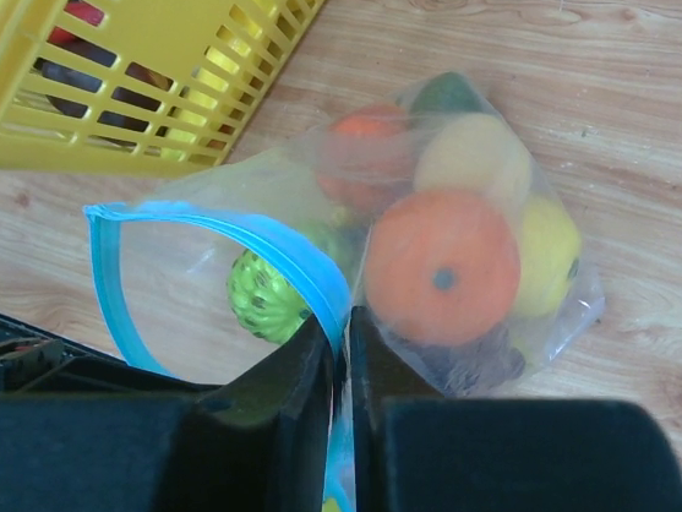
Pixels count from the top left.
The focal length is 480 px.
The arm's lateral step to align the jaws with the yellow basket at (x=212, y=31) is 0.085 m to the left.
